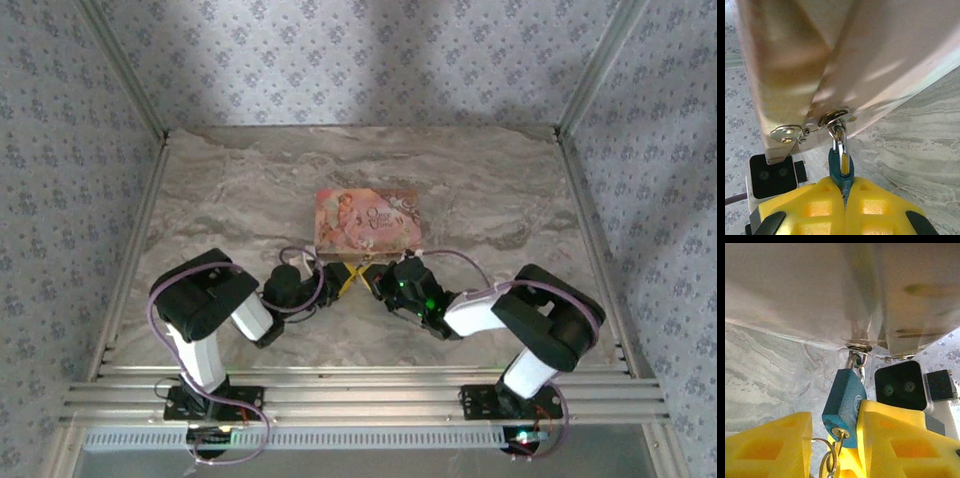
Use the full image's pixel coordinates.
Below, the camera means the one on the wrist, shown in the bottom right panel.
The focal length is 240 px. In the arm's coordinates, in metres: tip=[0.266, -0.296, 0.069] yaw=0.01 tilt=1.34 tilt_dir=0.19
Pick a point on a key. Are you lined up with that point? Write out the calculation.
Key: at (838, 448)
Where the gripper would land, going straight down: (835, 424)
Gap right in the picture: about 0.003 m
Gap up in the picture: about -0.014 m
Picture right, in the arm's axes = (cos(yaw), sin(yaw)) = (cos(0.01), sin(0.01)) = (1.000, 0.010)
Picture up, in the arm's axes = (-sin(yaw), cos(yaw)) = (-0.010, 1.000)
Move = gap right * picture right + gap up * picture up = 0.003 * (1.000, 0.010) + (-0.014) * (-0.010, 1.000) = (0.003, -0.014) m
Goal = tip + move = (0.266, -0.296) + (0.003, -0.014) = (0.269, -0.310) m
Distance to move = sqrt(0.003^2 + (-0.014)^2) = 0.014 m
Lined up (within 0.02 m)? 0.014 < 0.02, so yes
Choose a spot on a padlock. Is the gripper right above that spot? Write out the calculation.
Padlock: at (843, 400)
Where the gripper would land, going straight down: (835, 424)
Gap right in the picture: about 0.008 m
Gap up in the picture: about 0.006 m
Picture right, in the arm's axes = (cos(yaw), sin(yaw)) = (cos(0.01), sin(0.01)) = (1.000, 0.010)
Picture up, in the arm's axes = (-sin(yaw), cos(yaw)) = (-0.010, 1.000)
Move = gap right * picture right + gap up * picture up = 0.008 * (1.000, 0.010) + 0.006 * (-0.010, 1.000) = (0.008, 0.006) m
Goal = tip + move = (0.266, -0.296) + (0.008, 0.006) = (0.274, -0.290) m
Distance to move = sqrt(0.008^2 + 0.006^2) = 0.010 m
Lined up (within 0.02 m)? 0.010 < 0.02, so yes
